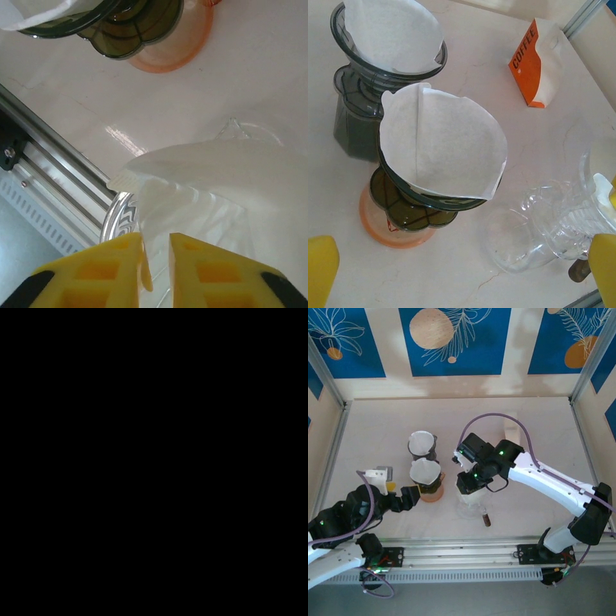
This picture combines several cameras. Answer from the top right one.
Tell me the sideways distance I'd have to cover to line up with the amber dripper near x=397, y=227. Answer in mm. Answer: 58 mm to the left or so.
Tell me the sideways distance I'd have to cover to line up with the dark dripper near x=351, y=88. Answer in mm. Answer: 118 mm to the left or so.
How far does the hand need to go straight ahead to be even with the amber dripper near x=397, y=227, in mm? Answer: 108 mm along the approach axis.
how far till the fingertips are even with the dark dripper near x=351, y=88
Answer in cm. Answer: Still 20.2 cm.
